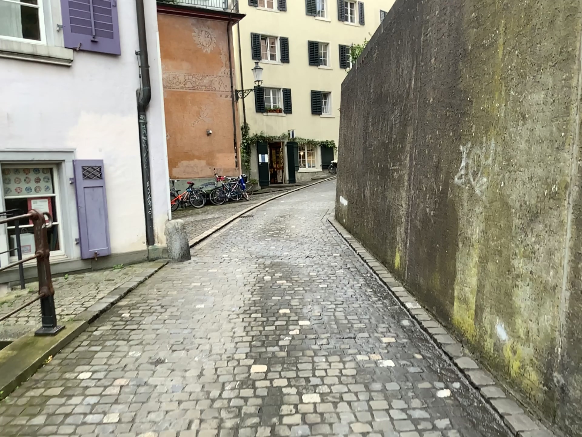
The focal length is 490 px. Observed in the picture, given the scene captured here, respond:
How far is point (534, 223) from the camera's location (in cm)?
253

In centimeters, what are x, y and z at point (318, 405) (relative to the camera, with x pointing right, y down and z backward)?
(18, 106, -276)

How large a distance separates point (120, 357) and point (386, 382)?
6.11ft

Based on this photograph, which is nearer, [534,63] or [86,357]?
[534,63]

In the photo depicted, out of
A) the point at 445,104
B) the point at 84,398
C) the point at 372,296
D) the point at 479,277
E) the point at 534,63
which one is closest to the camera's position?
the point at 534,63

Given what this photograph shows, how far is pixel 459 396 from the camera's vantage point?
278 cm

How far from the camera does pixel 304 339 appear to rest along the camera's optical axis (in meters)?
3.77

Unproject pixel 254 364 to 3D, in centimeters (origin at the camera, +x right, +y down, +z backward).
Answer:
(-22, 99, -333)

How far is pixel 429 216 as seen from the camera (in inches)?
164

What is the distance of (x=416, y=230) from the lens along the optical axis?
4535mm

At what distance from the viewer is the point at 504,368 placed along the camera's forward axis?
279cm

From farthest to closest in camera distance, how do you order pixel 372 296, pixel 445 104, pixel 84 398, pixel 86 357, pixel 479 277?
1. pixel 372 296
2. pixel 445 104
3. pixel 86 357
4. pixel 479 277
5. pixel 84 398

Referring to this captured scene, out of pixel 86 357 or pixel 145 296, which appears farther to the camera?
pixel 145 296

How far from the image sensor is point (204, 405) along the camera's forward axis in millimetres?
2787

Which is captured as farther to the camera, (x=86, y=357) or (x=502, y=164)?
(x=86, y=357)

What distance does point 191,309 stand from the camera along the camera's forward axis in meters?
4.54

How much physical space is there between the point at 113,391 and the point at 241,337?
3.69ft

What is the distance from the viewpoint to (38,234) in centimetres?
369

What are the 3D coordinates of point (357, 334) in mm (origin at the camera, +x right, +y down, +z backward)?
(557, 910, -3826)

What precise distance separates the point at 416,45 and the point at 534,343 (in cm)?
336

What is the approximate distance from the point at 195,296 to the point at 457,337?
102 inches

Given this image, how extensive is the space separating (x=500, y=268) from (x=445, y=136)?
139cm

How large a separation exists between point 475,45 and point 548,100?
113cm
